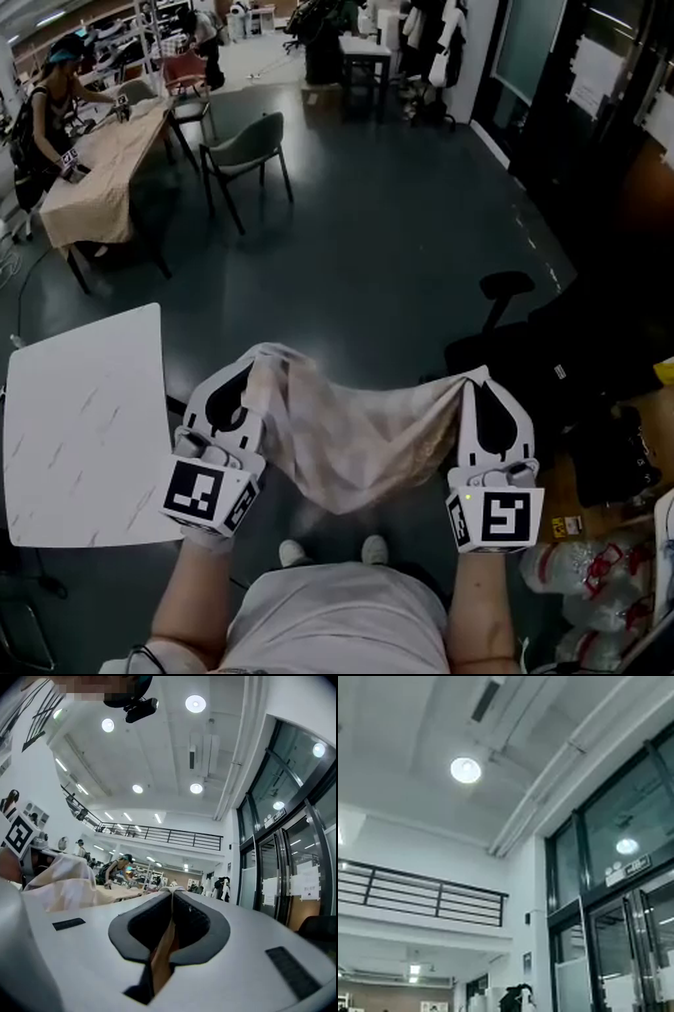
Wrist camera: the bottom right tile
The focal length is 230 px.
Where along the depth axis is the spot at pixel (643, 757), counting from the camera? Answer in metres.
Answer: The scene depth at the spot at pixel (643, 757) is 3.09m.
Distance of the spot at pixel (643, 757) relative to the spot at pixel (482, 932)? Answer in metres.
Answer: distance from the spot at pixel (482, 932) to the spot at pixel (643, 757) is roughly 3.93m
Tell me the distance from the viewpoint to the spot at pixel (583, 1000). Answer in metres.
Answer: Looking through the camera, the spot at pixel (583, 1000) is about 2.42m away.
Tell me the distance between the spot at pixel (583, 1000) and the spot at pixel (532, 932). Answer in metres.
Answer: Taking depth into account, the spot at pixel (583, 1000) and the spot at pixel (532, 932) are 1.38m apart.
